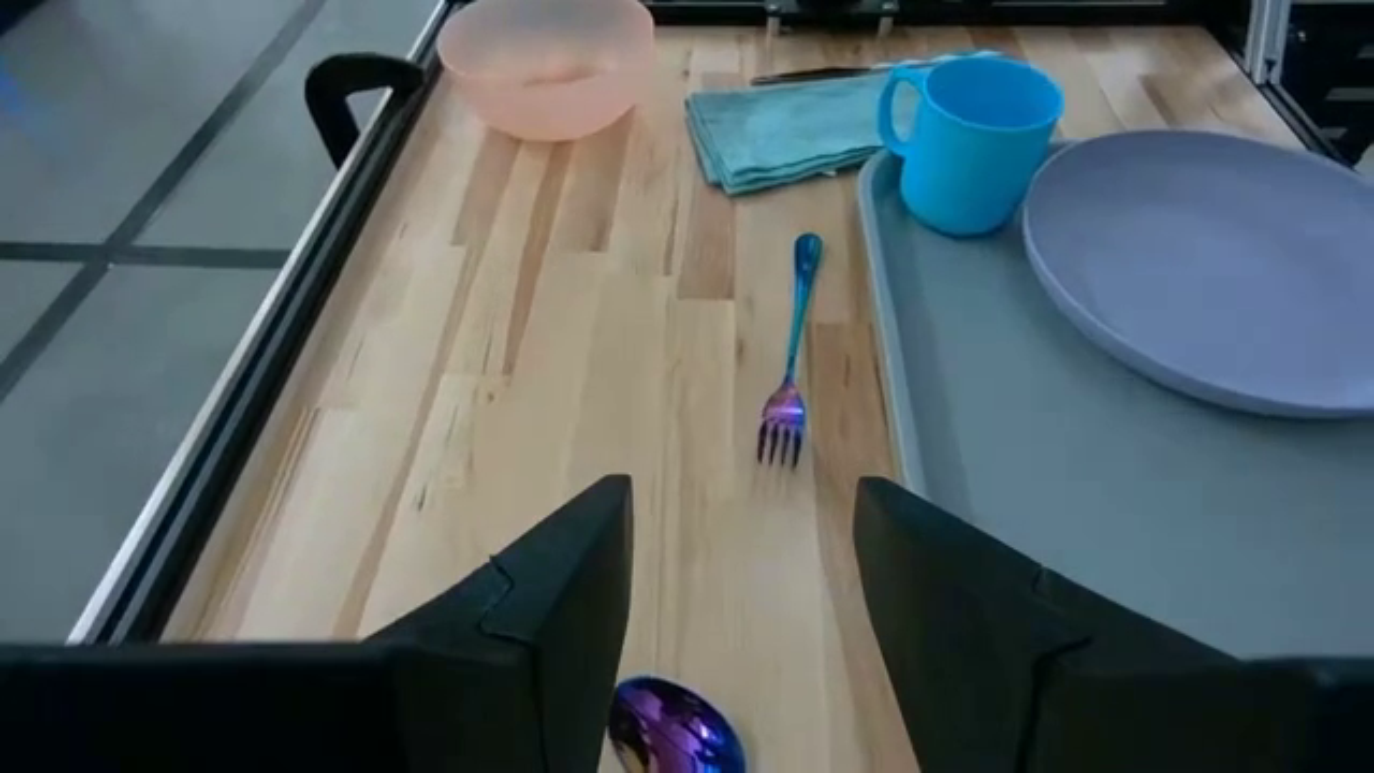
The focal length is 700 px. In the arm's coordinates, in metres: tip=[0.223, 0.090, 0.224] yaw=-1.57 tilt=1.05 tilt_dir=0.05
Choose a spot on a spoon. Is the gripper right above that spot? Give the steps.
Spoon: pixel (677, 733)
Spot straight below the gripper: below the picture
Gap right in the picture ≈ -0.035 m
Gap up in the picture ≈ 0.020 m
Picture right, in the arm's axes = (cos(yaw), sin(yaw)) = (cos(-1.57), sin(-1.57)) = (0.001, -1.000)
Picture up, in the arm's axes = (-sin(yaw), cos(yaw)) = (1.000, 0.001)
Move = gap right · picture right + gap up · picture up = -0.035 · (0.001, -1.000) + 0.020 · (1.000, 0.001) = (0.020, 0.035) m
Target = tip + move = (0.223, 0.090) + (0.020, 0.035) = (0.243, 0.125) m
Distance to move = √(0.020² + 0.035²) = 0.040 m
Lined up (within 0.02 m)? 0.040 ≥ 0.02, so no
